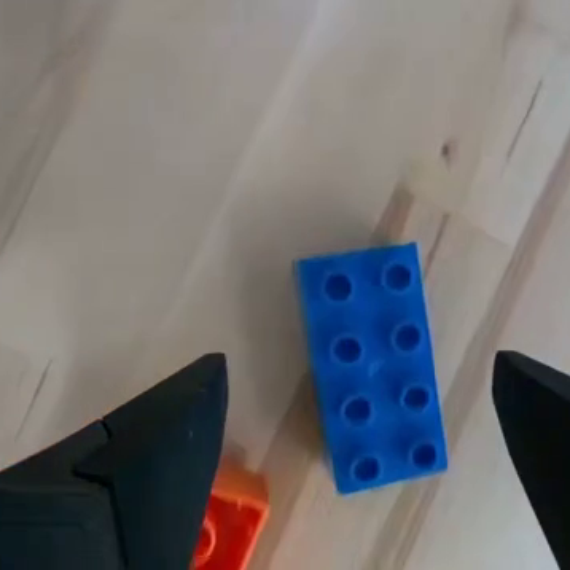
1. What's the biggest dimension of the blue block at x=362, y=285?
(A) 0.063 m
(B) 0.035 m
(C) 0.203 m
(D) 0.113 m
(A) 0.063 m
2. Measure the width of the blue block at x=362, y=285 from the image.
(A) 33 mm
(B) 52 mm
(A) 33 mm
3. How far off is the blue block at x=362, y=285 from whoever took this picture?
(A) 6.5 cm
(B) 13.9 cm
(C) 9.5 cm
(B) 13.9 cm
